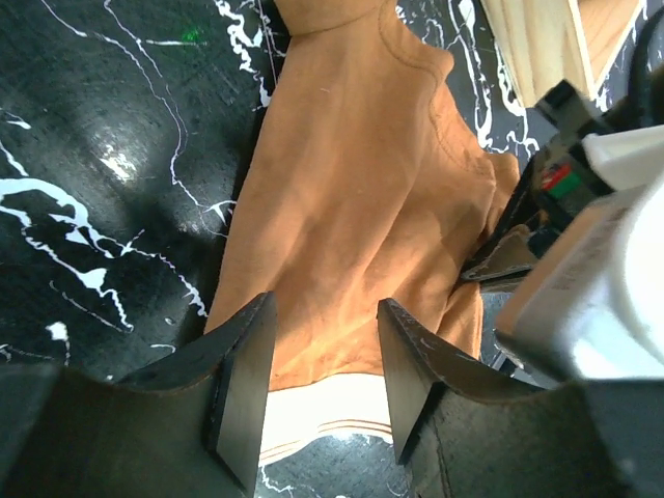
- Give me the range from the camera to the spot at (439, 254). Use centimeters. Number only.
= 21.8
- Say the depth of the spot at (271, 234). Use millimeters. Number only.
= 163
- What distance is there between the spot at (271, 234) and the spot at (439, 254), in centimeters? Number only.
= 9.9
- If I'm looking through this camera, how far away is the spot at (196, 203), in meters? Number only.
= 0.161
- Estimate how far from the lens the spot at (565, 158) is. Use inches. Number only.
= 4.2
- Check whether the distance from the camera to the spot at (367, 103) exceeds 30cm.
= No
